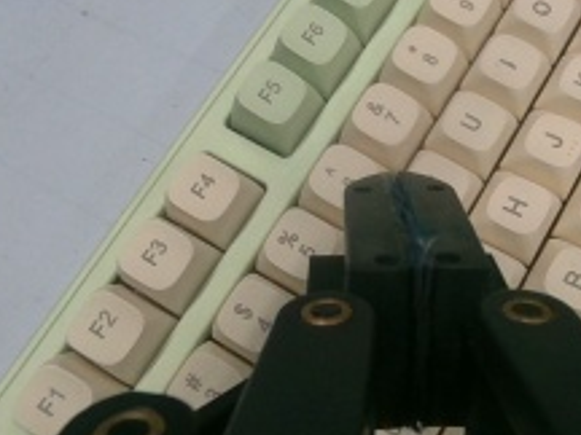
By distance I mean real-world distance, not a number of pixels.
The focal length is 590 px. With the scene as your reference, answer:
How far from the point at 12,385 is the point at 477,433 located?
110 mm

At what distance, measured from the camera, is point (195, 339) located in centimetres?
13.3

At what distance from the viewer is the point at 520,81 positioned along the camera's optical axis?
14.0 centimetres

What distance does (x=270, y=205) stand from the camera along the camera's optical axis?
144mm

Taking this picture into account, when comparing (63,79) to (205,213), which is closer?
(205,213)

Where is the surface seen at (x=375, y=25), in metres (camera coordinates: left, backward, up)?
(-0.023, -0.156, 0.050)

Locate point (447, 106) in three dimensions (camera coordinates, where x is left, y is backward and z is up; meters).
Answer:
(-0.039, -0.142, 0.027)

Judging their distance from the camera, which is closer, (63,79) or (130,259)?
(130,259)

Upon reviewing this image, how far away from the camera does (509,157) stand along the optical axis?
136 mm

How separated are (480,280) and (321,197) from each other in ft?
0.193

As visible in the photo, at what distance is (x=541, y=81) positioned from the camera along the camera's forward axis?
14.3 cm

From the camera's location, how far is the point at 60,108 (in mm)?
211

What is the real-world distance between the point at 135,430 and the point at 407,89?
10.8cm

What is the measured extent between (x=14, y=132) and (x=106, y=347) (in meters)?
0.110

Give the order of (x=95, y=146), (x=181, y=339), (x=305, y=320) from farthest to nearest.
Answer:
1. (x=95, y=146)
2. (x=181, y=339)
3. (x=305, y=320)

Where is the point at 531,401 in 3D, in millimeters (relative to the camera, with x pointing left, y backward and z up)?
(-26, -59, -20)

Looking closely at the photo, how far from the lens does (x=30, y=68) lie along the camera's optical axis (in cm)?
22.0

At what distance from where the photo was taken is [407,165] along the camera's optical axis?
0.461 feet

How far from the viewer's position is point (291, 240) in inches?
5.26

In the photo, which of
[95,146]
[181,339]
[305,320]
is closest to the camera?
[305,320]

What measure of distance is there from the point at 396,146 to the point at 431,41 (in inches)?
1.16

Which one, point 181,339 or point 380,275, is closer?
point 380,275

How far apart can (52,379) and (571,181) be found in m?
0.125
